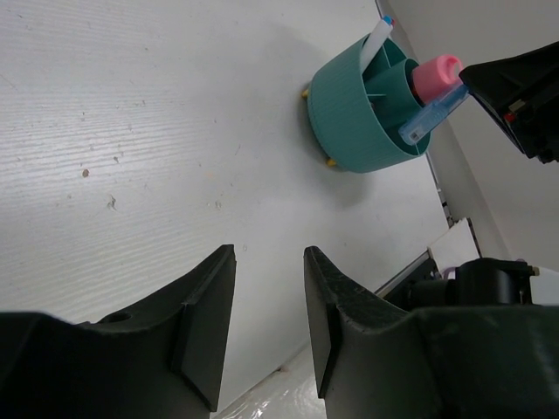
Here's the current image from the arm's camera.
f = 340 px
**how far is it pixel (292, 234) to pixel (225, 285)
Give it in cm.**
23.9 centimeters.

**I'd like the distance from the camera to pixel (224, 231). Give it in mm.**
308 millimeters.

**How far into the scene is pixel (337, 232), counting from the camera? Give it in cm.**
41.3 centimeters.

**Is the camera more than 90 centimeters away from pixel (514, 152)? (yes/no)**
No.

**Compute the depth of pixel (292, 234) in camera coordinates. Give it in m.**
0.362 meters.

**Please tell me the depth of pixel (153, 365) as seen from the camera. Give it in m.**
0.056 meters.

